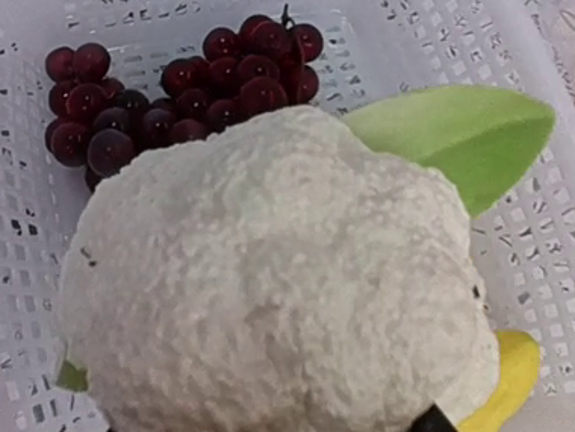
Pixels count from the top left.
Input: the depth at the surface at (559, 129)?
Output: 8.4 inches
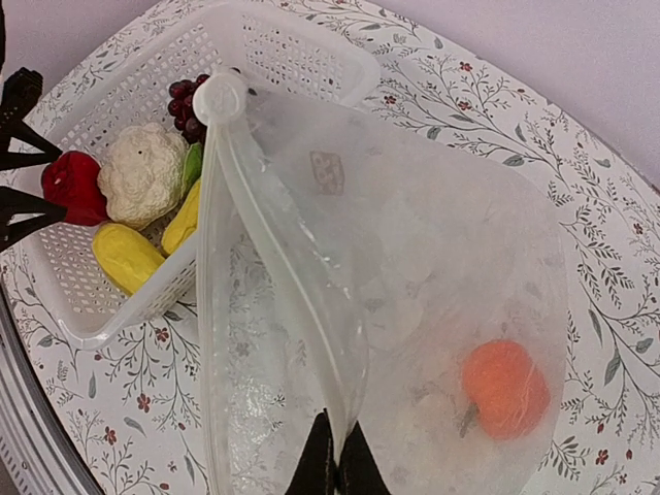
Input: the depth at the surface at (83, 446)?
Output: 10.8 inches
